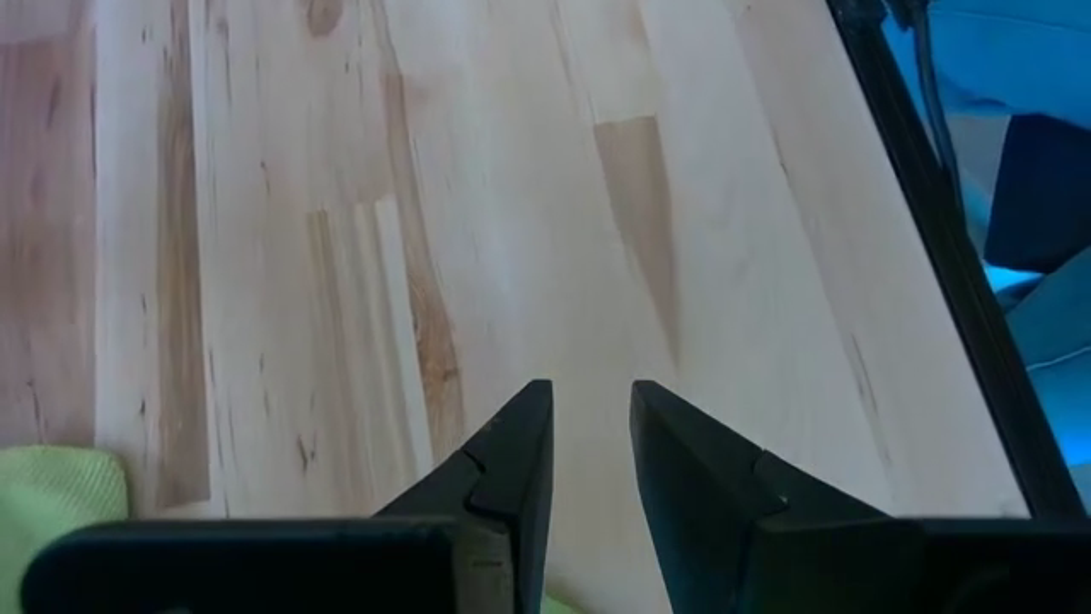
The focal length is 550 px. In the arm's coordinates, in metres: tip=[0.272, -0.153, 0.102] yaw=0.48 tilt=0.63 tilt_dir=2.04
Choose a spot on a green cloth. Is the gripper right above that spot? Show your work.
Green cloth: pixel (62, 483)
Spot straight below the gripper: (573, 441)
Error right in the image ≈ -0.186 m
Error up in the image ≈ -0.017 m
Image right, in the arm's axes = (cos(yaw), sin(yaw)) = (cos(0.48), sin(0.48)) = (0.887, 0.462)
Image up, in the arm's axes = (-sin(yaw), cos(yaw)) = (-0.462, 0.887)
Move = error right × image right + error up × image up = -0.186 × (0.887, 0.462) + (-0.017) × (-0.462, 0.887) = (-0.157, -0.101) m
New position = tip + move = (0.272, -0.153) + (-0.157, -0.101) = (0.115, -0.254) m
Distance to move = √((-0.157)² + (-0.101)²) = 0.187 m
Lined up (within 0.02 m)? 0.187 ≥ 0.02, so no
